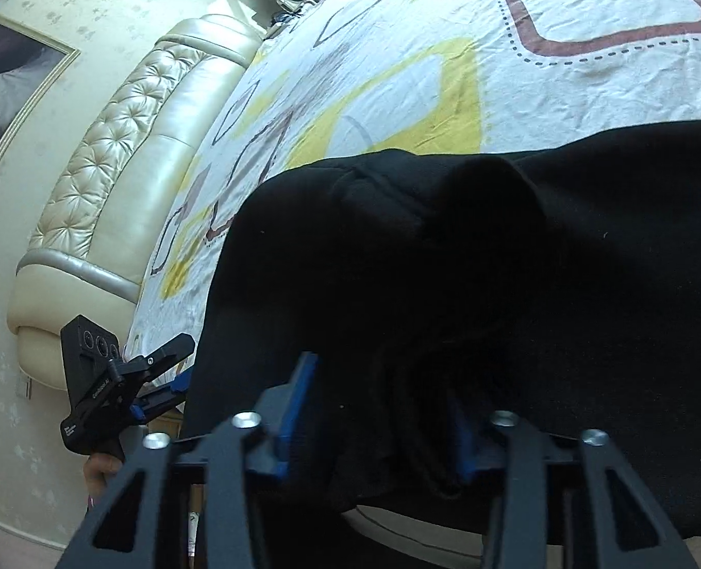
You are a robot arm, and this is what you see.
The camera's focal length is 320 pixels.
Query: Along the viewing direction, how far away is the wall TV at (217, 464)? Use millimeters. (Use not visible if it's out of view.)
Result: not visible
